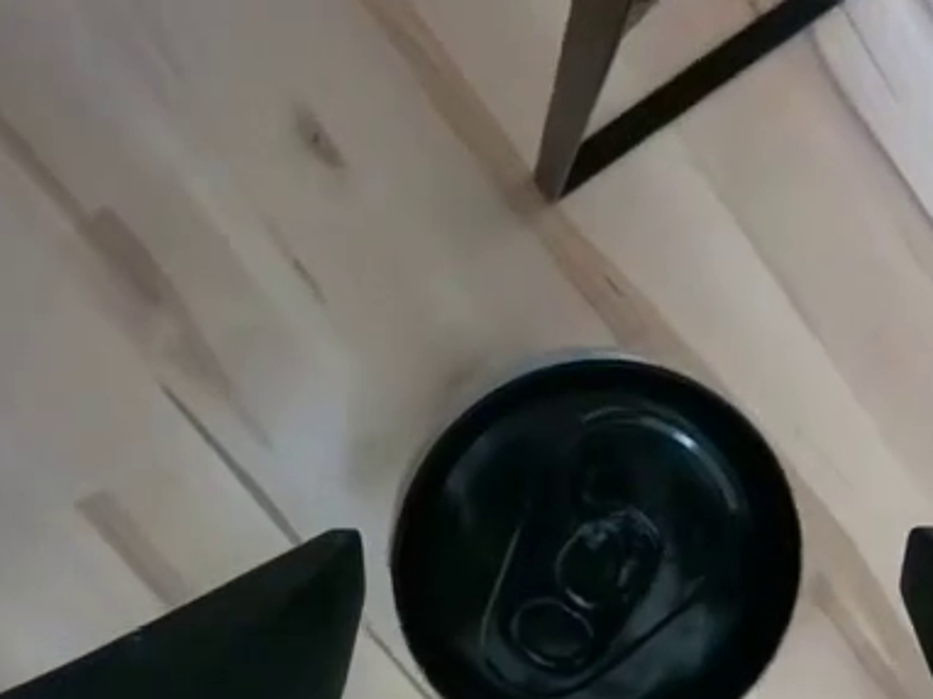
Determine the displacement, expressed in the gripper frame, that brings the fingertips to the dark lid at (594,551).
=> Left by 0.8 cm / up by 0.5 cm / back by 0.4 cm
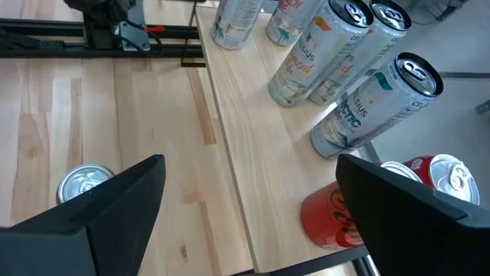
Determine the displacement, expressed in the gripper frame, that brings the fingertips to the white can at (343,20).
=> Right by 10.0 cm / up by 5.3 cm / forward by 19.4 cm
